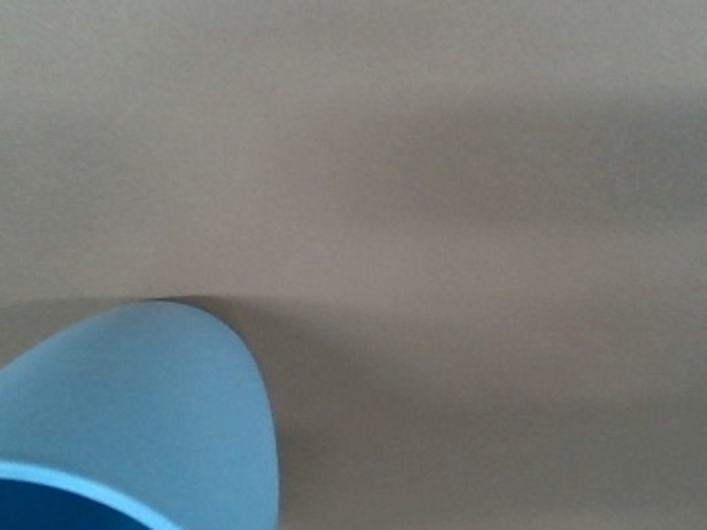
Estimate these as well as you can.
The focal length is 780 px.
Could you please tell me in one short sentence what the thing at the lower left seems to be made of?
It seems to be made of smooth, matte plastic.

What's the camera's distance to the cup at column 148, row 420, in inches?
5.4in

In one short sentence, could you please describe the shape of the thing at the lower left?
It has a rounded, curved outline with a curved rim at the bottom edge of the photo.

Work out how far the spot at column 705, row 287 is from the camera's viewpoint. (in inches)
8.5in

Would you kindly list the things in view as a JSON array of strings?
["blue cup-like object", "plain greyish-brown surface"]

